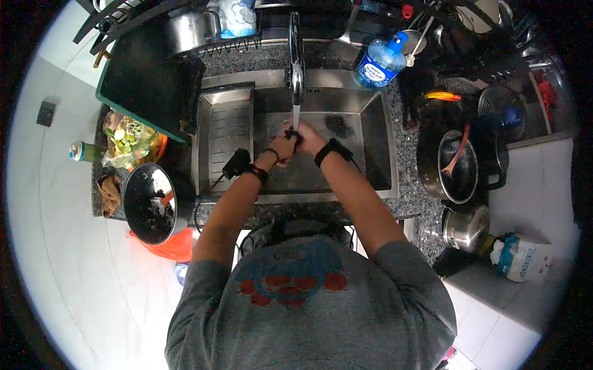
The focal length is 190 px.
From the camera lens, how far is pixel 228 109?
0.601m

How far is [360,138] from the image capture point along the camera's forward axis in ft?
2.404

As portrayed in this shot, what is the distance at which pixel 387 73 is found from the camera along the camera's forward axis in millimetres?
445

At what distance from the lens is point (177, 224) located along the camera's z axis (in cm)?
49.2

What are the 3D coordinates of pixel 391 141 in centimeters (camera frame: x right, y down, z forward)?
(32.1, -13.4, 56.7)

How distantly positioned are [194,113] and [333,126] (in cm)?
53.5

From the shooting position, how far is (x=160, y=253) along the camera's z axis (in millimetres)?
768

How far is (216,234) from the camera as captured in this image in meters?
0.271

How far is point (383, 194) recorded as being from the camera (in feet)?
1.866

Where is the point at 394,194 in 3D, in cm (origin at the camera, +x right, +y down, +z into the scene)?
(32.5, 4.4, 56.3)

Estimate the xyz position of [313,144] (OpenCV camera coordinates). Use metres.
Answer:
(0.045, -0.094, 0.477)

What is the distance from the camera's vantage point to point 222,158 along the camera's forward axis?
59.7 cm

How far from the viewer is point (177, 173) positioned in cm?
51.4
